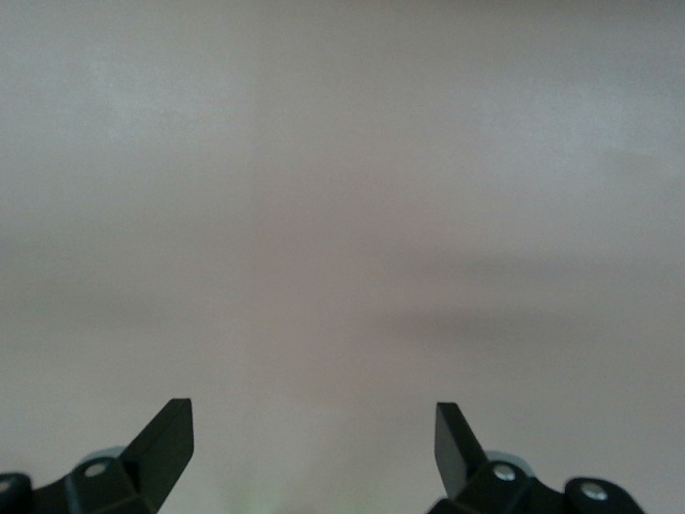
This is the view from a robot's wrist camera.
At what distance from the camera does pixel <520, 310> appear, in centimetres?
59.3 cm
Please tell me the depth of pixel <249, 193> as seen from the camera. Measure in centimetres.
54.3 cm
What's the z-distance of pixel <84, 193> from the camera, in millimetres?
536 mm
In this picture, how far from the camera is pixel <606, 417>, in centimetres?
63.8 cm
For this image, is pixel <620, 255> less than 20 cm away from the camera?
No
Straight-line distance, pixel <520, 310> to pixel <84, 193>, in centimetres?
61.7 cm
